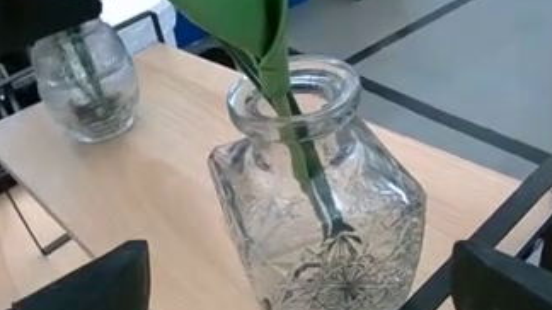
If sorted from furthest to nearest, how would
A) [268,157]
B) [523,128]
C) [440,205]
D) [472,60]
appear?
[472,60] > [523,128] > [440,205] > [268,157]

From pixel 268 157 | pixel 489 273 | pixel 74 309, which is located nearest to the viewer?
pixel 74 309

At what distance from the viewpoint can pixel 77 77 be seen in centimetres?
38.9

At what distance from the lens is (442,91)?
217.9 cm

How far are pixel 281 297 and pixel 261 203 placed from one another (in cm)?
3.8

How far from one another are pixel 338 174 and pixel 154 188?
0.21 metres

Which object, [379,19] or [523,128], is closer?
[523,128]

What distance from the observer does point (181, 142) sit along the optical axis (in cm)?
40.7

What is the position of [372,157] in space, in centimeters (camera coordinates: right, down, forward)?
(3.3, 0.1, 19.4)

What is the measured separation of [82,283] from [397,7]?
113.25 inches

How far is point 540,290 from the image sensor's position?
82 mm

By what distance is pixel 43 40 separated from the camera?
377mm

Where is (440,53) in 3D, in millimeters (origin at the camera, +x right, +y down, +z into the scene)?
(698, -432, 2405)

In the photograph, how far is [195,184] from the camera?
0.36 meters

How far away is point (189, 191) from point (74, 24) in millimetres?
139

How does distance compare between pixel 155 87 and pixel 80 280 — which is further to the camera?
pixel 155 87

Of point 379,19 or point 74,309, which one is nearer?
point 74,309

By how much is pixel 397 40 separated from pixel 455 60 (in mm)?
325

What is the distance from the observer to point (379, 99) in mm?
2192

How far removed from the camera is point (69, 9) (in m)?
0.36

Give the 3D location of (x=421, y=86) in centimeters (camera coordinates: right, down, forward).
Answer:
(57.2, -27.2, 222.3)

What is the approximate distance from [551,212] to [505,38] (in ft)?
7.70

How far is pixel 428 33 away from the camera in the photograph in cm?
256.0
